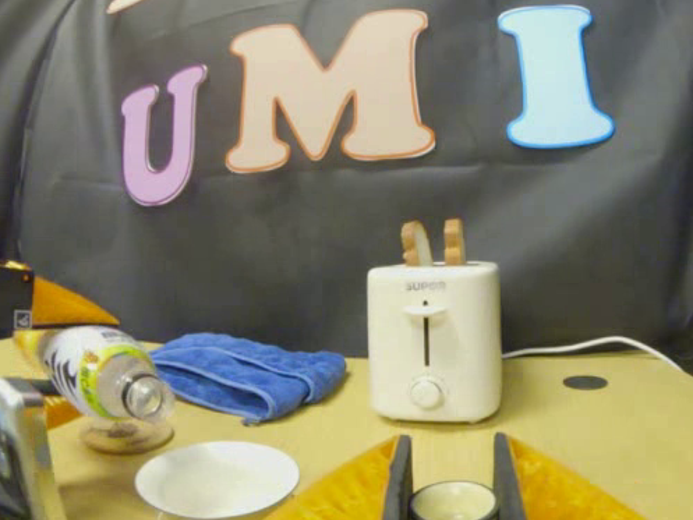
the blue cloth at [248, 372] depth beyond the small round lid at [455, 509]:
431 millimetres.
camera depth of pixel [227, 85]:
899 millimetres.
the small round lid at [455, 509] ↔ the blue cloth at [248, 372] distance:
464 millimetres.
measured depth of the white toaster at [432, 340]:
437 millimetres.
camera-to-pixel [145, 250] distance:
984 millimetres.
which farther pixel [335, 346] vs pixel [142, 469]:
Pixel [335, 346].
